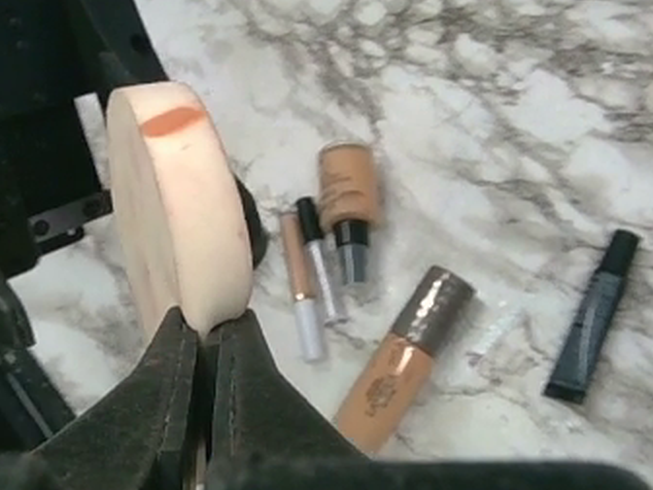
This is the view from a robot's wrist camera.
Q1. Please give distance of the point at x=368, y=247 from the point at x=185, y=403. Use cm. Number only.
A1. 38.2

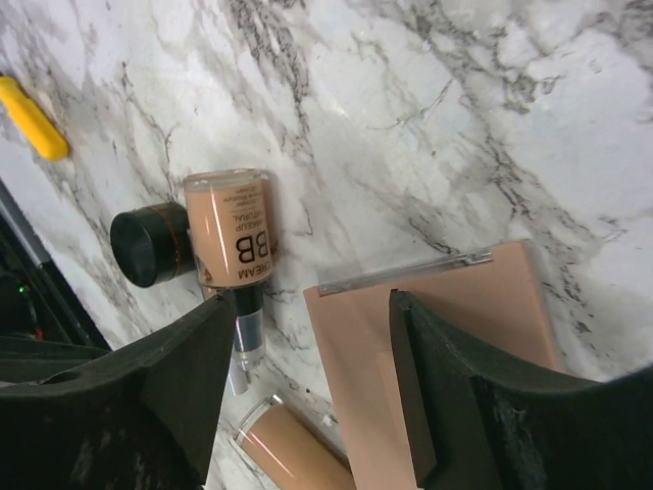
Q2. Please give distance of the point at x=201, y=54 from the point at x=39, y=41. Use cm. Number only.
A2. 16.8

